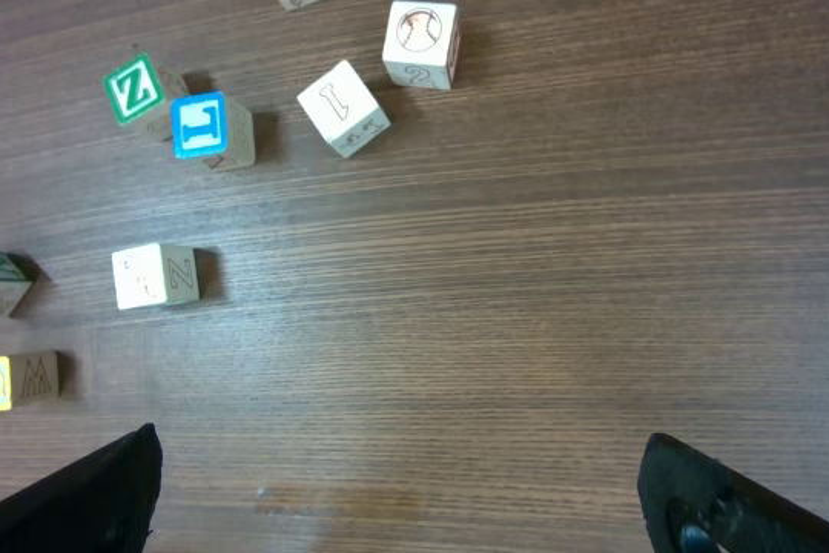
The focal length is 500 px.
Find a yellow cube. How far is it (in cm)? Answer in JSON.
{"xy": [11, 381], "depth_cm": 26.8}
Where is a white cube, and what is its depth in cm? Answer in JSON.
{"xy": [338, 102], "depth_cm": 23.3}
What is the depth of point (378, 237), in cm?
26.0
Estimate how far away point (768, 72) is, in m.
0.225
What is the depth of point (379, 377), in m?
0.258
